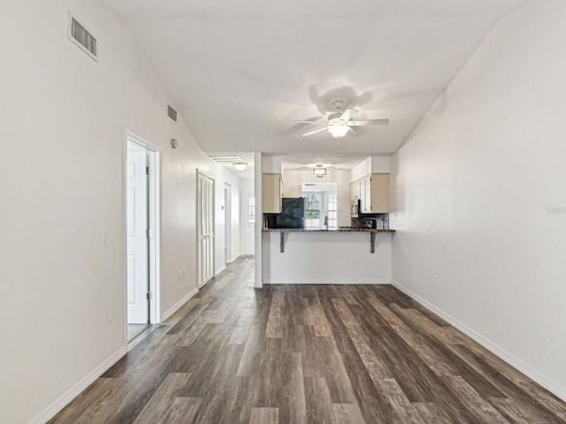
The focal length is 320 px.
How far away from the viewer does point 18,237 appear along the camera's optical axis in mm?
1842

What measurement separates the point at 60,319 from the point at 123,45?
2.43 metres

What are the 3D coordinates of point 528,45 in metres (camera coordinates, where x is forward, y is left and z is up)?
(2.62, -2.00, 1.36)

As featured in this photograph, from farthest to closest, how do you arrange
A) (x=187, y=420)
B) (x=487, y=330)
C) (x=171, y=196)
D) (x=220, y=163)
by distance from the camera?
(x=220, y=163), (x=171, y=196), (x=487, y=330), (x=187, y=420)

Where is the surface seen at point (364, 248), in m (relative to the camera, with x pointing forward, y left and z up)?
(6.06, -1.53, -0.69)

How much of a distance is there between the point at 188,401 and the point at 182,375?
391mm

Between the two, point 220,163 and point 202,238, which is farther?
point 220,163

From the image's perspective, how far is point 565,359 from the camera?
228cm

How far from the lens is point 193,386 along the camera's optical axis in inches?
95.7

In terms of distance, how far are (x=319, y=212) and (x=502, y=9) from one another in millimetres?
6539

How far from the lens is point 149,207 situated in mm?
3786

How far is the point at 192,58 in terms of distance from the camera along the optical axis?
11.4ft

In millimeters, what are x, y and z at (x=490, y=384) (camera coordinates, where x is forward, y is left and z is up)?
(2473, -1582, -1314)

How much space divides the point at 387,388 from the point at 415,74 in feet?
10.7

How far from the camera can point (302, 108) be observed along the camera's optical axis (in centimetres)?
435

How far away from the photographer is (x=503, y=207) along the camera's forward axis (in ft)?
9.53

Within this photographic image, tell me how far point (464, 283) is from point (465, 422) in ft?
5.93

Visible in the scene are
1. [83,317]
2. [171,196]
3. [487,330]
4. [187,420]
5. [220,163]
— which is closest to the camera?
[187,420]

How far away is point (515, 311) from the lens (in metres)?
2.78

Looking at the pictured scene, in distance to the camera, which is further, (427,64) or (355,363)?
(427,64)

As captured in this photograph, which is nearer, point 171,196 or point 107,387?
point 107,387

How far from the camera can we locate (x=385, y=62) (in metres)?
3.51

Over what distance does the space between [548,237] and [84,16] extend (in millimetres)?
3907
